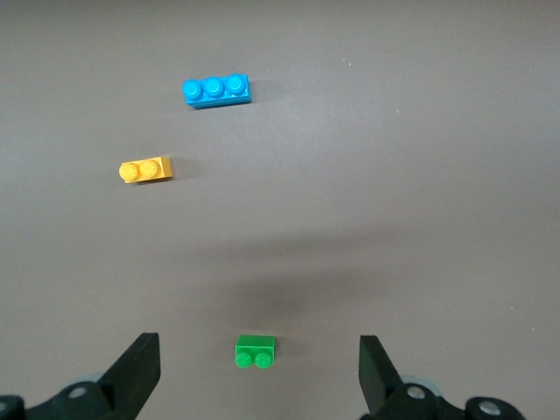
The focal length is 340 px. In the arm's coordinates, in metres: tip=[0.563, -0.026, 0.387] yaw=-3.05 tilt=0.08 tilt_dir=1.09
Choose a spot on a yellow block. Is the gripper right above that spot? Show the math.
Yellow block: at (154, 168)
Where the gripper would land: (286, 215)
Error right in the picture ≈ -0.191 m
Error up in the picture ≈ 0.081 m
Picture right, in the arm's axes = (cos(yaw), sin(yaw)) = (cos(-3.05), sin(-3.05)) = (-0.996, -0.091)
Picture up, in the arm's axes = (-sin(yaw), cos(yaw)) = (0.091, -0.996)
Move = error right * picture right + error up * picture up = -0.191 * (-0.996, -0.091) + 0.081 * (0.091, -0.996) = (0.198, -0.063) m
Target = tip + move = (0.563, -0.026) + (0.198, -0.063) = (0.761, -0.089) m
Length of the move = sqrt(0.198^2 + (-0.063)^2) = 0.208 m
Lined up (within 0.02 m)? 0.208 >= 0.02, so no
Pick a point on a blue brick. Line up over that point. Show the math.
Blue brick: at (214, 91)
Where the gripper would land: (286, 215)
Error right in the picture ≈ -0.095 m
Error up in the picture ≈ 0.187 m
Picture right, in the arm's axes = (cos(yaw), sin(yaw)) = (cos(-3.05), sin(-3.05)) = (-0.996, -0.091)
Picture up, in the arm's axes = (-sin(yaw), cos(yaw)) = (0.091, -0.996)
Move = error right * picture right + error up * picture up = -0.095 * (-0.996, -0.091) + 0.187 * (0.091, -0.996) = (0.112, -0.178) m
Target = tip + move = (0.563, -0.026) + (0.112, -0.178) = (0.675, -0.204) m
Length of the move = sqrt(0.112^2 + (-0.178)^2) = 0.210 m
Lined up to begin with (within 0.02 m)? 0.210 >= 0.02, so no
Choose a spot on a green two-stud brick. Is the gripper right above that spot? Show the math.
Green two-stud brick: at (254, 349)
Where the gripper would land: (286, 215)
Error right in the picture ≈ -0.054 m
Error up in the picture ≈ -0.210 m
Picture right, in the arm's axes = (cos(yaw), sin(yaw)) = (cos(-3.05), sin(-3.05)) = (-0.996, -0.091)
Picture up, in the arm's axes = (-sin(yaw), cos(yaw)) = (0.091, -0.996)
Move = error right * picture right + error up * picture up = -0.054 * (-0.996, -0.091) + (-0.210) * (0.091, -0.996) = (0.035, 0.214) m
Target = tip + move = (0.563, -0.026) + (0.035, 0.214) = (0.598, 0.188) m
Length of the move = sqrt(0.035^2 + 0.214^2) = 0.217 m
Lined up (within 0.02 m)? 0.217 >= 0.02, so no
